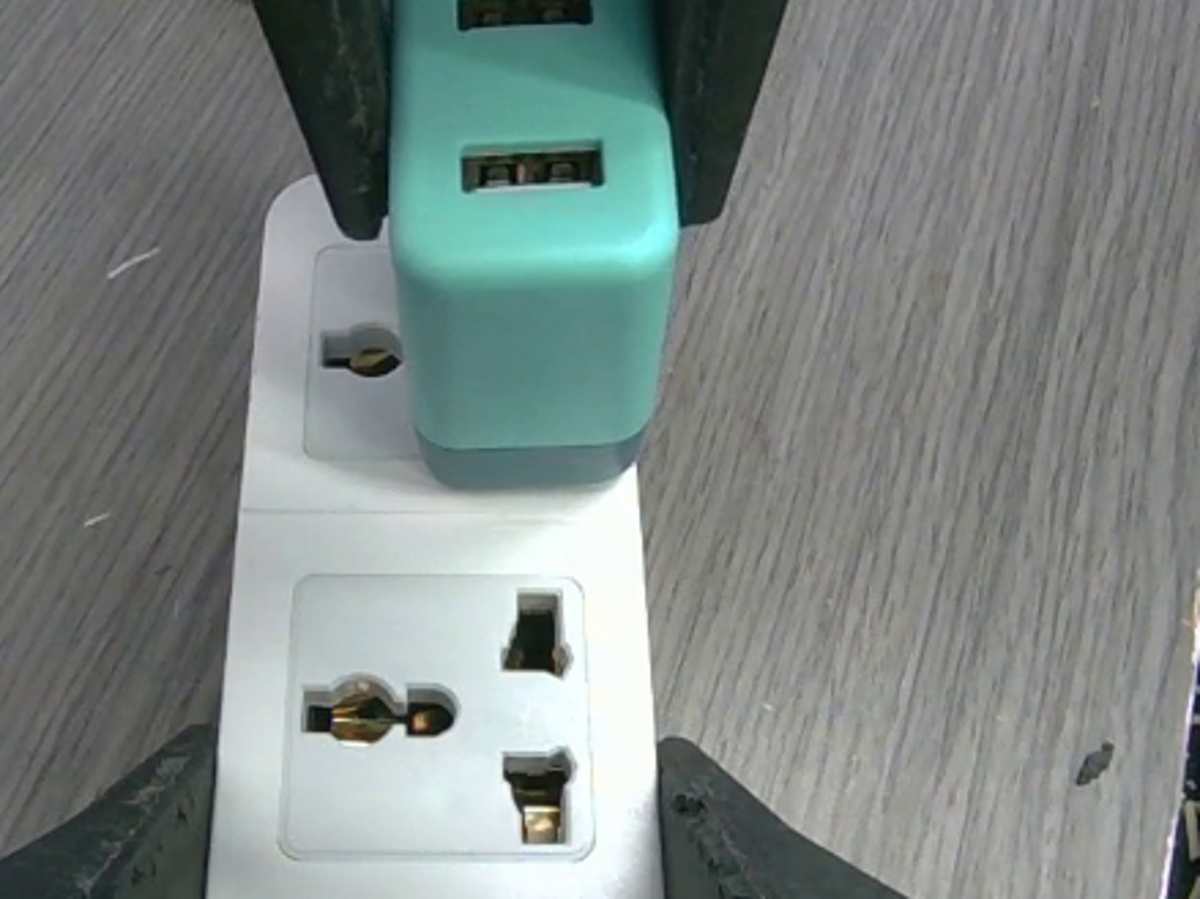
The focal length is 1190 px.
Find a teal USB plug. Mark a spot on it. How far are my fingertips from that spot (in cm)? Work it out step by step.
Where the fingertips would meet: at (433, 767), depth ≈ 14.9 cm
Teal USB plug: at (528, 127), depth ≈ 10.4 cm
Ahead = object depth - fingertip depth = 10.4 - 14.9 = -4.5 cm
Right of the fingertips ≈ 0.9 cm
Down from the fingertips ≈ -6.2 cm
Distance = sqrt(ahead^2 + right^2 + down^2) = sqrt((-4.5)^2 + 0.9^2 + (-6.2)^2) = 7.7 cm
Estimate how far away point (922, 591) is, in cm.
17.3
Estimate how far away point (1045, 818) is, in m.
0.159
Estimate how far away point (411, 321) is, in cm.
11.0
